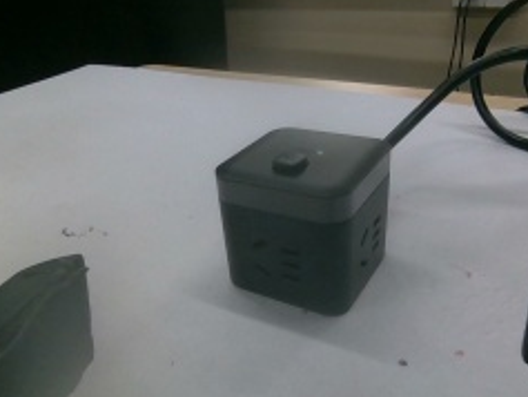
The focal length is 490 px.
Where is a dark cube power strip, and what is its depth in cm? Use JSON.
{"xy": [304, 215], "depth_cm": 18.0}
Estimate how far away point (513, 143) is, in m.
0.327
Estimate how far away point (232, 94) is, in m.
0.481
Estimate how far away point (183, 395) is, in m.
0.174
